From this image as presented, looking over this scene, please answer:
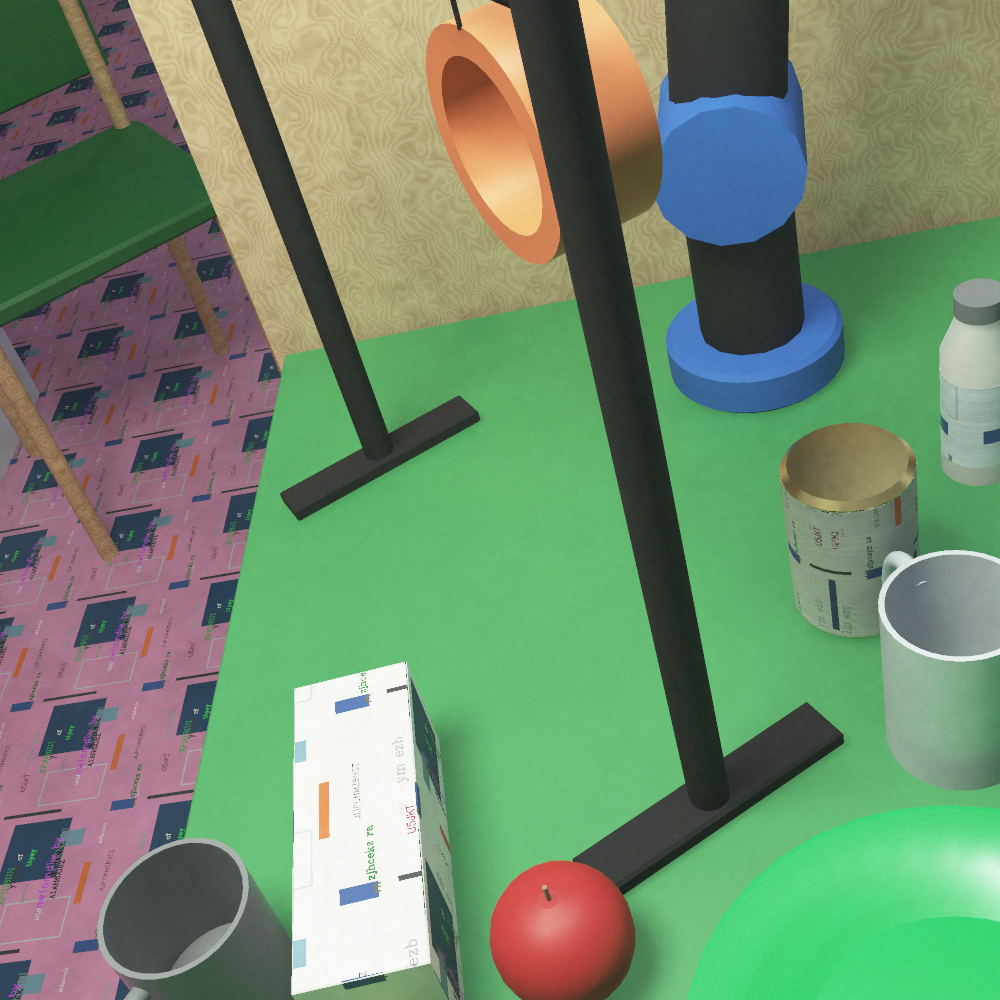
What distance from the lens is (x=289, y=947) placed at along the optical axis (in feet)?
2.289

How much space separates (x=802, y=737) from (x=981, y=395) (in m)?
0.244

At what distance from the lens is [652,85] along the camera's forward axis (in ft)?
3.311

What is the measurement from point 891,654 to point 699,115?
1.178 feet

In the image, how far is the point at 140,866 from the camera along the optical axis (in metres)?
0.683

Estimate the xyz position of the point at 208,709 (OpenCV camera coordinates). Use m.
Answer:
(-0.393, 0.283, 1.799)

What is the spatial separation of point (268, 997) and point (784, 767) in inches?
11.56

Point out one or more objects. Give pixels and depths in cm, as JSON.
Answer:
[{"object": "mug", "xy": [937, 689], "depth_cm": 64.9}, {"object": "bottle", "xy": [971, 385], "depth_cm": 80.6}]

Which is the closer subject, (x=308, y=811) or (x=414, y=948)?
(x=414, y=948)

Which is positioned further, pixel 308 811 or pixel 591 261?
pixel 308 811

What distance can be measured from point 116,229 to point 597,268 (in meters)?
1.556

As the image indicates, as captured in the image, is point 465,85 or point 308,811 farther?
point 308,811

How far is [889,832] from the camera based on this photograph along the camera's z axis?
67.0 centimetres

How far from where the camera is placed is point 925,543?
2.725ft

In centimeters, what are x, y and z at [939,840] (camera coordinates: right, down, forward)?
(21.8, 16.9, 66.2)

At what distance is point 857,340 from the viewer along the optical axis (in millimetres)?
997

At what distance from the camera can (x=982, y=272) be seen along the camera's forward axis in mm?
1025

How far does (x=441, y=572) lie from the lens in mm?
912
